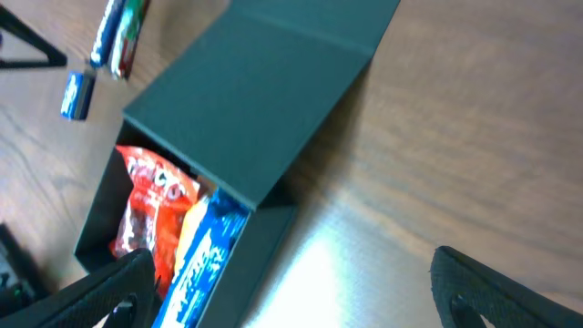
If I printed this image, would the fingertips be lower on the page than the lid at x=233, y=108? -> yes
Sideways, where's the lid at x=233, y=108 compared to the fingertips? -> 5.5 cm to the left
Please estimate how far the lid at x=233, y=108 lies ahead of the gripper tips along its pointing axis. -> approximately 21.1 cm
